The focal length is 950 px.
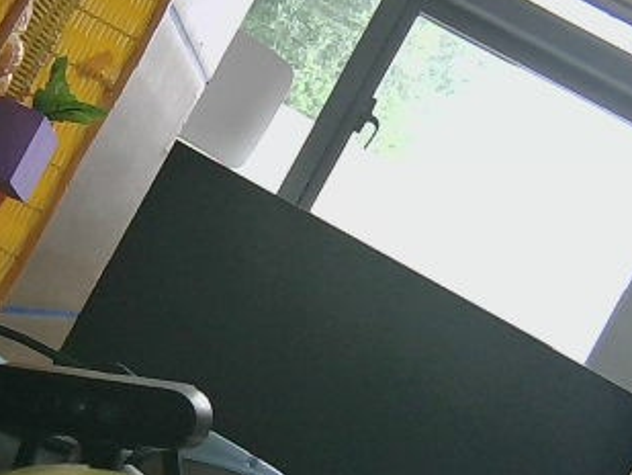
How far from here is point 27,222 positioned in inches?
34.42

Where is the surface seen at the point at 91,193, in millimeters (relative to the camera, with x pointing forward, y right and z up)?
(1186, -283, 55)

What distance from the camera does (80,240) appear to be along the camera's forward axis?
1.249m

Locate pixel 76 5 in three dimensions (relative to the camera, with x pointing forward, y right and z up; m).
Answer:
(0.849, -0.214, 0.207)

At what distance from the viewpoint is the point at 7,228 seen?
0.864 metres

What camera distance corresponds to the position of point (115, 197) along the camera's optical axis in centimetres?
129.7

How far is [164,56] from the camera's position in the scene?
3.892ft

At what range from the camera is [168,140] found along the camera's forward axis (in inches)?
55.63

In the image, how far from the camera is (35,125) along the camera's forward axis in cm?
73.9

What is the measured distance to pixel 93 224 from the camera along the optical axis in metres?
1.263

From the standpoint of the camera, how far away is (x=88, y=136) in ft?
2.896
